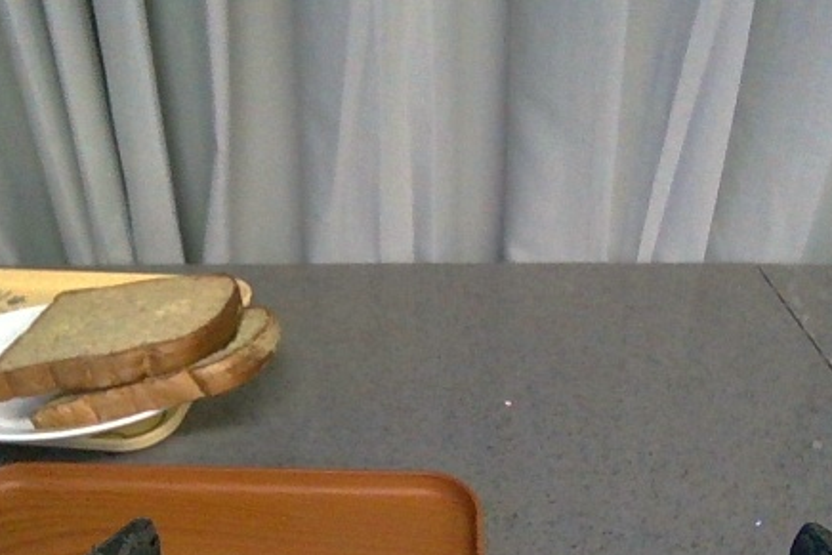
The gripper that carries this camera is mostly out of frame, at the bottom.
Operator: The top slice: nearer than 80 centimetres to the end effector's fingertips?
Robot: yes
